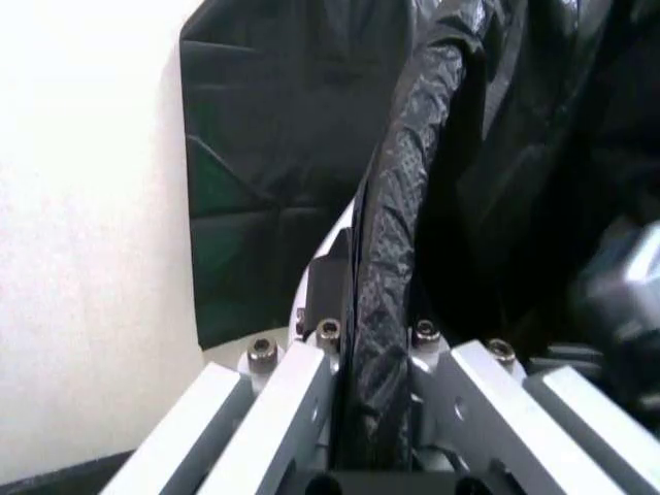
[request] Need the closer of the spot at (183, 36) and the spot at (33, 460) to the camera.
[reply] The spot at (183, 36)
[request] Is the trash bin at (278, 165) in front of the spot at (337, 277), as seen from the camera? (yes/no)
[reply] No
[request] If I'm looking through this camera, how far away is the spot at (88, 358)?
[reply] 0.362 m
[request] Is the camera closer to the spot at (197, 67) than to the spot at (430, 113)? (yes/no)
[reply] No
